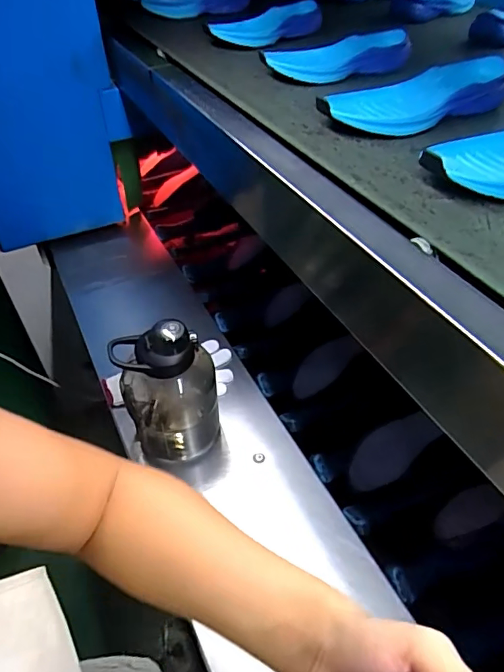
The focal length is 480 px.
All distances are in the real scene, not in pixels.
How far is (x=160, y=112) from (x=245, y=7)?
0.455m

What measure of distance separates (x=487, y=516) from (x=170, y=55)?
842 millimetres

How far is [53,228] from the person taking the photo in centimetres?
133.9

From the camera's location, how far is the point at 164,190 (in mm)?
1330

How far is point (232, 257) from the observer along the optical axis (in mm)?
1070

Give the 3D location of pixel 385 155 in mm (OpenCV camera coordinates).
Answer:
(150, -204, 545)

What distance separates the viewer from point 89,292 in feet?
3.249

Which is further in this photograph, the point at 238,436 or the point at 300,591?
the point at 238,436

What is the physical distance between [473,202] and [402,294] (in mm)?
240

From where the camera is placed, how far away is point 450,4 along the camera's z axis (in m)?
0.998

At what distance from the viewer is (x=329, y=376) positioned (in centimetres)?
87.2

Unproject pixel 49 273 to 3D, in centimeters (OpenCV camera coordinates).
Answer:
(-47.6, -14.6, 112.3)

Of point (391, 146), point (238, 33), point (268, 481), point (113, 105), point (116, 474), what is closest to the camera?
point (116, 474)

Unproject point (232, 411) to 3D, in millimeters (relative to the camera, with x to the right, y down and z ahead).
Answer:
(-33, 124, 794)

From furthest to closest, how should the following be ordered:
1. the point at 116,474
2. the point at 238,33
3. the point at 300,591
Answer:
1. the point at 238,33
2. the point at 116,474
3. the point at 300,591

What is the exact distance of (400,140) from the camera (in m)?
0.567

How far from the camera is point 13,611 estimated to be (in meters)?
0.219

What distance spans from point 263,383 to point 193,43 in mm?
611

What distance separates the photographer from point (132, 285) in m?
1.015

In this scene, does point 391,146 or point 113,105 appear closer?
point 391,146

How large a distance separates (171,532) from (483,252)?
331mm

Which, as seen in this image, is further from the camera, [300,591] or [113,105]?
[113,105]

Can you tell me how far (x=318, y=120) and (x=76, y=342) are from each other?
873mm
